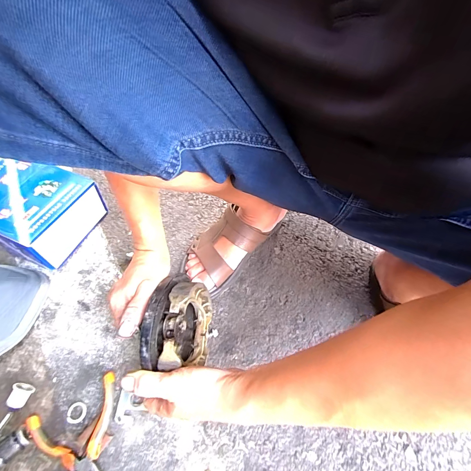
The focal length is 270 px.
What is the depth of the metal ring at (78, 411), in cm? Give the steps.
Edge pixels: (76, 401), (76, 424)
True size ≈ 3.1 cm
Size in the image = 424 - 401 = 23 px
Depth = focal length * true size / size in the image = 270 * 3.1 / 23 = 36.4 cm
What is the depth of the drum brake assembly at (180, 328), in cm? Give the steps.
Edge pixels: (174, 274), (174, 369)
True size ≈ 12.9 cm
Size in the image = 369 - 274 = 95 px
Depth = focal length * true size / size in the image = 270 * 12.9 / 95 = 36.7 cm
